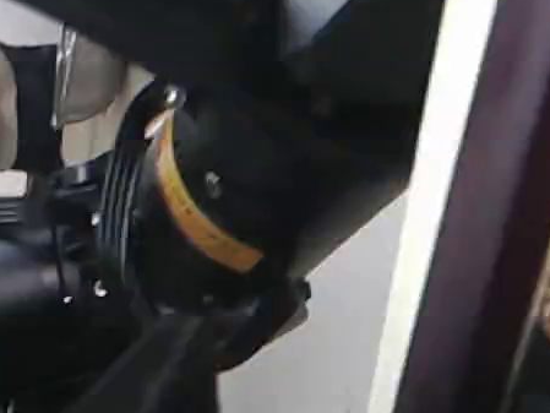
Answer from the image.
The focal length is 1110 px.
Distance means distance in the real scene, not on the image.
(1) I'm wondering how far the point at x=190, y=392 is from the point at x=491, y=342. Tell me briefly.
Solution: I get 3.3 centimeters.
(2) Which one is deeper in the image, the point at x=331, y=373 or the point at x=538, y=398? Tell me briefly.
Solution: My answer is the point at x=331, y=373.
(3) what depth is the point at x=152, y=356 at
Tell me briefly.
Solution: Somewhere near 10.5 centimeters.
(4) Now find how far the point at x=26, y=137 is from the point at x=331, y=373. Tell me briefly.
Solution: That's roughly 215.2 centimeters.
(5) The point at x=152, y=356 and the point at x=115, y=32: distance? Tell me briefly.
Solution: Just about 9.9 centimeters.
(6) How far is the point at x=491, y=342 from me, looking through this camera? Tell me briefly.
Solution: 8.2 centimeters.
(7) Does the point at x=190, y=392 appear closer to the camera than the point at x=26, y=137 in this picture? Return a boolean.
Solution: true
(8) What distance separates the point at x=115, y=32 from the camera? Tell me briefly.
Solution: Approximately 19.2 centimeters.
